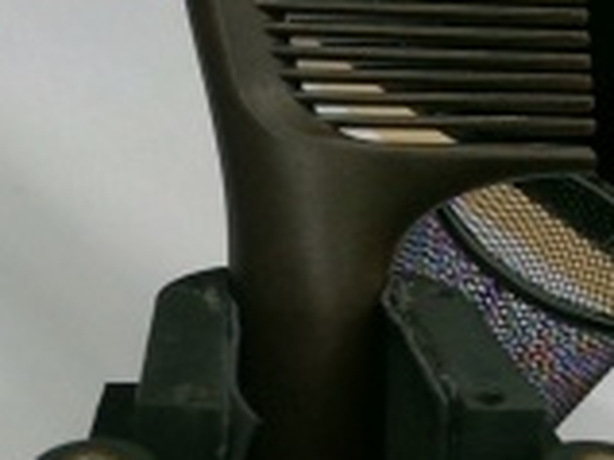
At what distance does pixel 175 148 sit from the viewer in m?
0.405

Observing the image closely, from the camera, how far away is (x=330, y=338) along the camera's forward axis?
0.081 meters

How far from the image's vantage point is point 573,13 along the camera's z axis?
0.092 meters

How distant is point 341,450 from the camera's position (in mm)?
81

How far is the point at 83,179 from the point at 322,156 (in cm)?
29.5

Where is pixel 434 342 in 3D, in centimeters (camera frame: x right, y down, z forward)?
(1.1, 1.0, 7.6)

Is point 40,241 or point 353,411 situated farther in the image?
point 40,241

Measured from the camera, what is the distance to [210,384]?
67 millimetres

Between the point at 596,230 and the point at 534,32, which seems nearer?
the point at 534,32

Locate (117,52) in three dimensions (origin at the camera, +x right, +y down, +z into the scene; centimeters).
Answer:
(-10.4, -9.6, 45.7)

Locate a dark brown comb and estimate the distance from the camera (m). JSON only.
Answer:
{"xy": [384, 59], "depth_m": 0.086}

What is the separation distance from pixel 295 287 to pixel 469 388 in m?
0.021

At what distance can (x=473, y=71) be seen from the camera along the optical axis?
0.294 feet

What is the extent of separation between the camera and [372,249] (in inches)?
3.26

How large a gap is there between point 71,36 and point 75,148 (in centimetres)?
10.4

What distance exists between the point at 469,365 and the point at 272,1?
0.040 meters

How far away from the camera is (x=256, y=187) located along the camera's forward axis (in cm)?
8.1

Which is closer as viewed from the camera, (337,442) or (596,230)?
(337,442)
